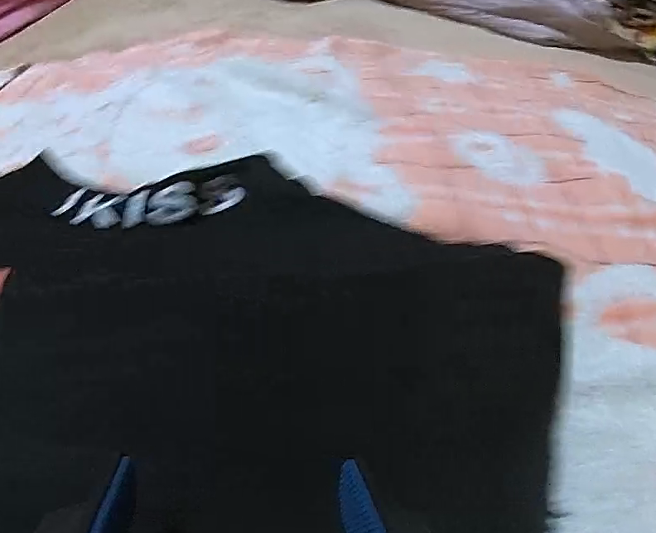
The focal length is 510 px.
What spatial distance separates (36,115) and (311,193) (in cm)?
28.6

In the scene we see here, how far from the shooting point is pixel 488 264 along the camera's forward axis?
20.8cm

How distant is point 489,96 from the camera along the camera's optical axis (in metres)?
0.40

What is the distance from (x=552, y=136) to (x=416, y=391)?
27.9cm

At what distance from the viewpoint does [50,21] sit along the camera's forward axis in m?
0.71

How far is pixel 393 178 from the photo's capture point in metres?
0.28

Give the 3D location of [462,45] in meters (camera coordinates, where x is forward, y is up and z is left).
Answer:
(0.526, 0.252, -0.159)

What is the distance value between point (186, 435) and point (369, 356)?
68 millimetres

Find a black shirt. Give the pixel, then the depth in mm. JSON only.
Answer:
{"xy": [209, 361], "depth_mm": 171}

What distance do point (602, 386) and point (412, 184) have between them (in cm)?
14.9

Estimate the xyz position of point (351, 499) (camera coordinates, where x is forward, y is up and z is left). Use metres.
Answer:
(0.102, -0.050, -0.006)

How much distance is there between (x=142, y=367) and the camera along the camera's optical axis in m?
0.17

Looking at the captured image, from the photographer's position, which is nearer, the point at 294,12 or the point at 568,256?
the point at 568,256

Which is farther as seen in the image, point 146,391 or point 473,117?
point 473,117

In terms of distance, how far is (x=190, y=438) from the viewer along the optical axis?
5.87 inches

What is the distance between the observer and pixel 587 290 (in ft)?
0.74

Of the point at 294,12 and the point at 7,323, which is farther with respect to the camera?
the point at 294,12

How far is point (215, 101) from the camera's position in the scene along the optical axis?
1.175ft
